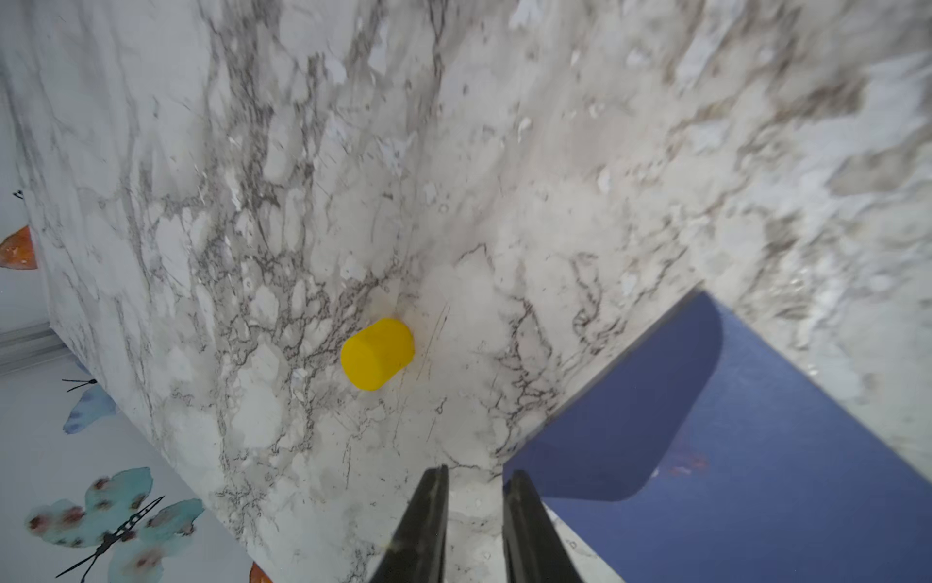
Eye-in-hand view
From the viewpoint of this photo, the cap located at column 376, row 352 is 14.5 centimetres away.
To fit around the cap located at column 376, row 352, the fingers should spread 2.5 centimetres.
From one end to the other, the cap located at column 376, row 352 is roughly 3.5 centimetres.
